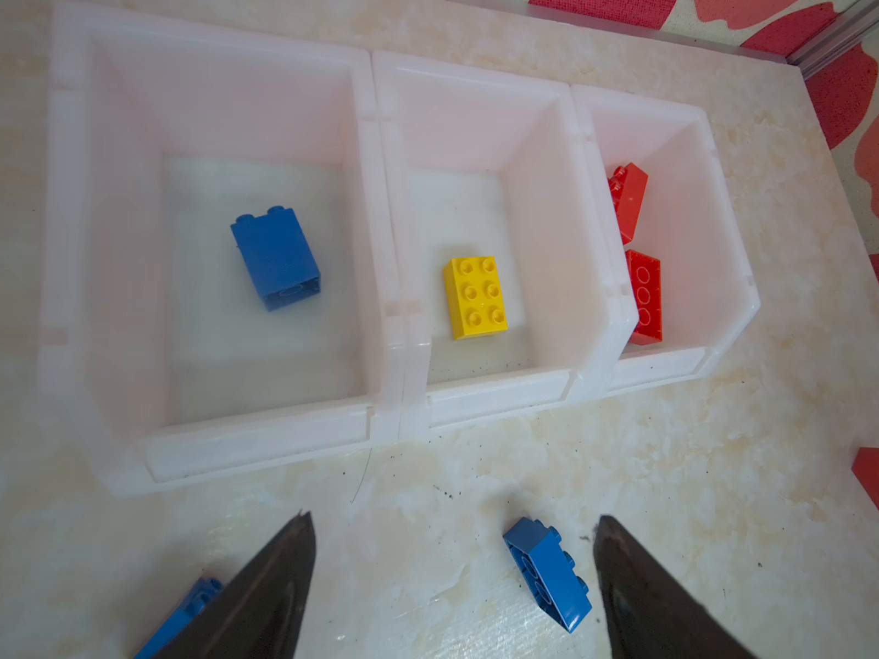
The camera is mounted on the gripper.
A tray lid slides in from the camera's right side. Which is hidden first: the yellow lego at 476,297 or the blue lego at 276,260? The yellow lego.
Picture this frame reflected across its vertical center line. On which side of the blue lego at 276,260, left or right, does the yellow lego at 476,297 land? Left.
